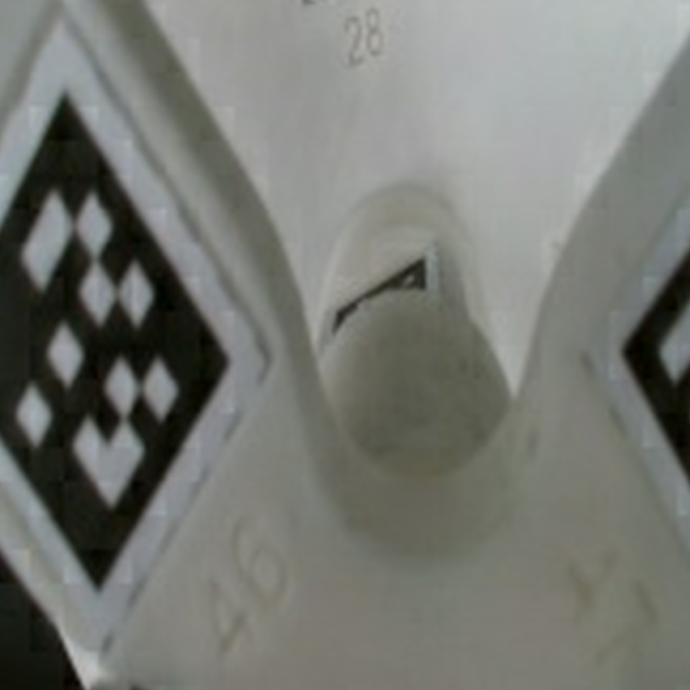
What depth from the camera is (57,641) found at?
0.206m

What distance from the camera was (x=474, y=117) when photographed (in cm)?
16.9

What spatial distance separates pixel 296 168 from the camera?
175 mm

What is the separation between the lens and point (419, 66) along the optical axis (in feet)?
0.552

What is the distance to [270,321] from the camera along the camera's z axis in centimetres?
6.1

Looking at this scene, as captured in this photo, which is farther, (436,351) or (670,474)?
(436,351)

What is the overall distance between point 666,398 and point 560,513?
11 mm

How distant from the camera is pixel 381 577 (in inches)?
2.60

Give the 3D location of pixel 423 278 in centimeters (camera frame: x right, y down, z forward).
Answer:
(1.6, -0.8, 13.6)

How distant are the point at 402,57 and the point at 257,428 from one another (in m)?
0.117

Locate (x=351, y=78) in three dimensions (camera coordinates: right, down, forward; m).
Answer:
(0.002, -0.038, 0.170)

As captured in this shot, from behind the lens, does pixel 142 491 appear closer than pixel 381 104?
Yes

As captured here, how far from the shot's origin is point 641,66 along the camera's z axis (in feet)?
0.536

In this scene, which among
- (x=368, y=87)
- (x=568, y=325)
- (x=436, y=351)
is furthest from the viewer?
(x=368, y=87)

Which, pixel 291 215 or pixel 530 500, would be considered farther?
pixel 291 215

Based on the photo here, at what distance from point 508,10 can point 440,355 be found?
0.081m

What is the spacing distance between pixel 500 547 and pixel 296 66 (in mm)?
121

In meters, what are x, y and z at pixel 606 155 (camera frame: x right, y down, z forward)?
(0.066, -0.027, 0.168)

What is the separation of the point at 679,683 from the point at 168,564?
0.168 ft

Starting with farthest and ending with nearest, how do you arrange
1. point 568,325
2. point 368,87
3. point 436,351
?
point 368,87 → point 436,351 → point 568,325

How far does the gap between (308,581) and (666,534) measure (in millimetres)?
34

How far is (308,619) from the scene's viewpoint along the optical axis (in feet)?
0.221

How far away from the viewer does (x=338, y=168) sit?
0.174m
